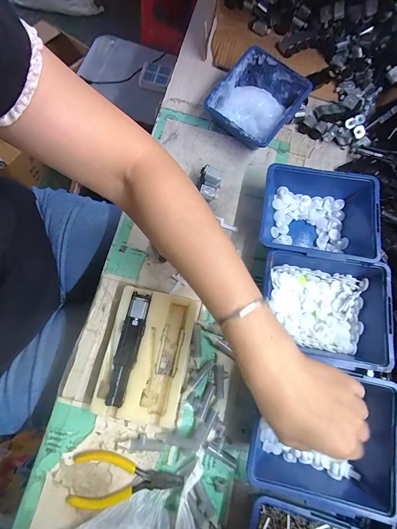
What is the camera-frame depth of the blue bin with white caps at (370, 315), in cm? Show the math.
Opposite edges: (263, 294), (391, 294)
True span across the view ≈ 15.2 cm
Span in pixels = 391 − 263 = 128 px
Focal length ≈ 270 px
Distance = focal length × true span / span in pixels = 270 × 15.2 / 128 = 32.1 cm
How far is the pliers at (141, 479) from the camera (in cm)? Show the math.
Opposite edges: (73, 461), (184, 479)
True span across the view ≈ 11.6 cm
Span in pixels = √((184 − 73)² + (479 − 461)²) = 112 px
Distance = focal length × true span / span in pixels = 270 × 11.6 / 112 = 28.0 cm
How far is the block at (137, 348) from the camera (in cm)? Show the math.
Opposite edges: (161, 292), (133, 422)
True span across the view ≈ 15.1 cm
Span in pixels = √((161 − 133)² + (422 − 292)²) = 133 px
Distance = focal length × true span / span in pixels = 270 × 15.1 / 133 = 30.7 cm
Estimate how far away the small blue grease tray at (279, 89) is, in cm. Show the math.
Opposite edges: (282, 63), (226, 132)
True span across the view ≈ 13.2 cm
Span in pixels = √((282 − 226)² + (132 − 63)²) = 89 px
Distance = focal length × true span / span in pixels = 270 × 13.2 / 89 = 40.0 cm
